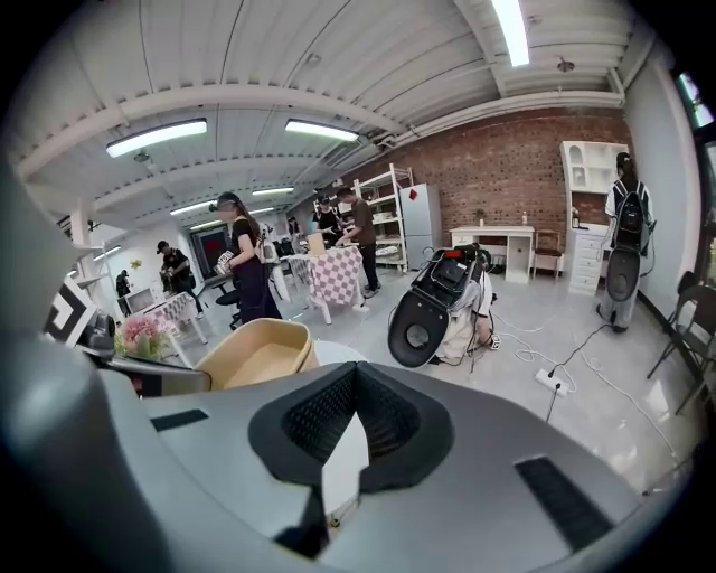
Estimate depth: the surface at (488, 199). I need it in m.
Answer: 2.098 m
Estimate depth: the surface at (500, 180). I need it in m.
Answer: 1.849 m
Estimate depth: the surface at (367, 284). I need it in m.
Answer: 2.674 m
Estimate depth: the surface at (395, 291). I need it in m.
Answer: 2.345 m
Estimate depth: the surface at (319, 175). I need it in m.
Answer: 4.410 m
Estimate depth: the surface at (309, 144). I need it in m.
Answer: 2.832 m
